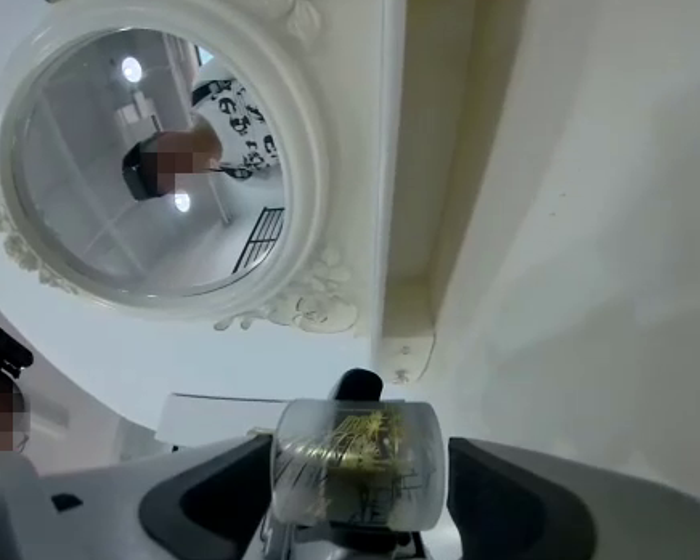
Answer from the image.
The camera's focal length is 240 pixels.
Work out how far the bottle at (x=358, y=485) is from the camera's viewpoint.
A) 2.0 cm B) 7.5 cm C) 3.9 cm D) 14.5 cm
B
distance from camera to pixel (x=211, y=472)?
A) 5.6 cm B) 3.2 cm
A
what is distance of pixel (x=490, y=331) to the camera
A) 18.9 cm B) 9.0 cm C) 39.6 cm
A
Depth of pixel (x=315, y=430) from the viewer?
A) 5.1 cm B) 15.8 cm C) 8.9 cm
C
